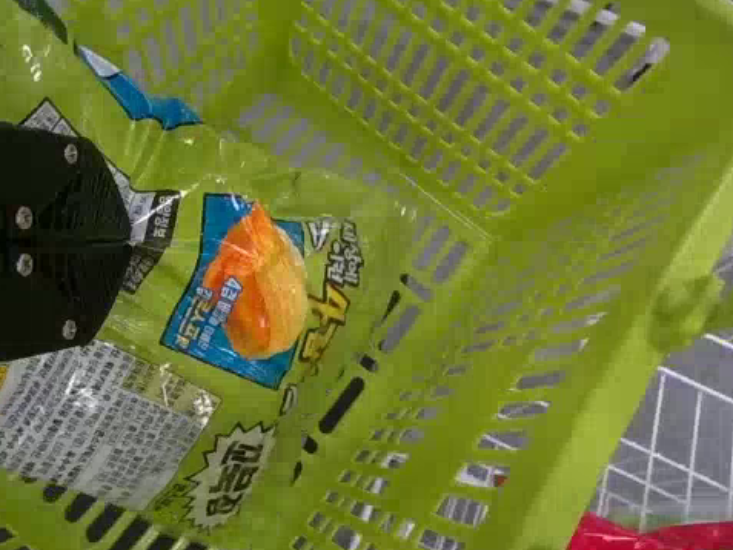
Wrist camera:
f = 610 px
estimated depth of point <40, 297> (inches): 5
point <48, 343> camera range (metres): 0.13
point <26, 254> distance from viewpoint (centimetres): 12
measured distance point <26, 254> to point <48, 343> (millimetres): 22
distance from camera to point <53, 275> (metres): 0.13
